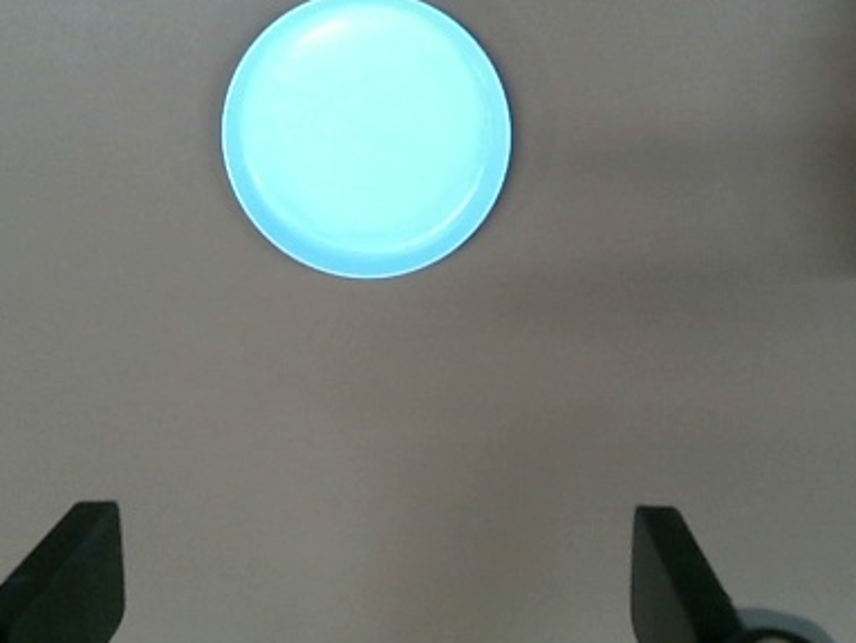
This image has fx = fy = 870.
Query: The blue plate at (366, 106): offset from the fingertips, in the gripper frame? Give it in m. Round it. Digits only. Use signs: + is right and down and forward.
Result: [-0.03, -0.11, 0.42]
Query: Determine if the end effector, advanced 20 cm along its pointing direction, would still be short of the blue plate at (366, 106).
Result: yes
